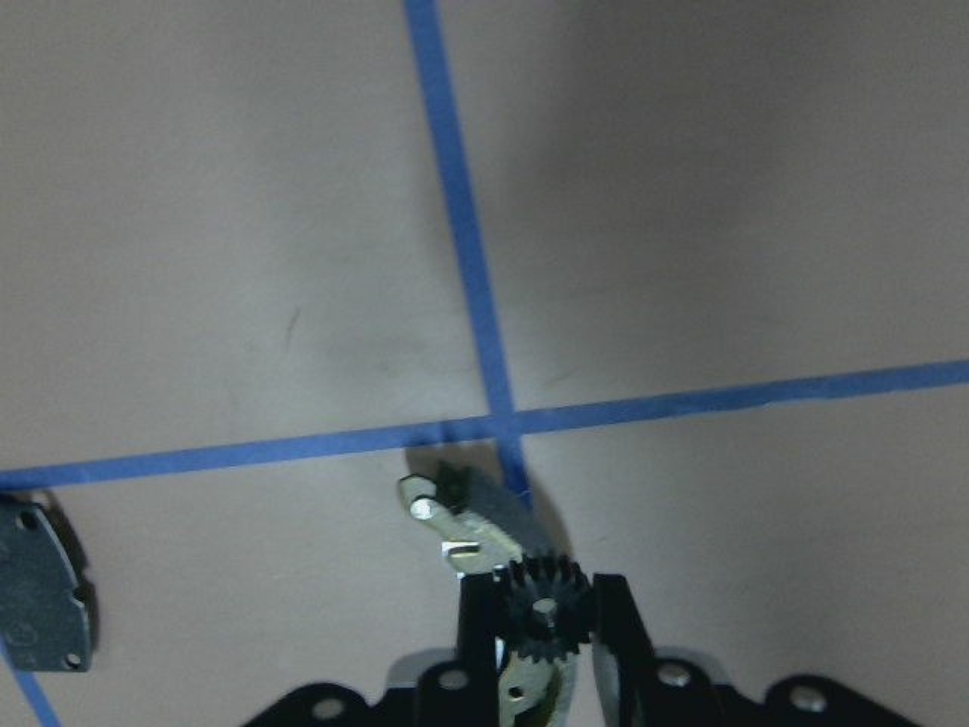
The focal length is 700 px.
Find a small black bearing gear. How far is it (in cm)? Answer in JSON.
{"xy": [547, 591], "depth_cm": 14.8}
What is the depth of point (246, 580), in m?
0.302
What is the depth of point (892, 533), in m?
0.287
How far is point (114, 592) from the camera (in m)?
0.306
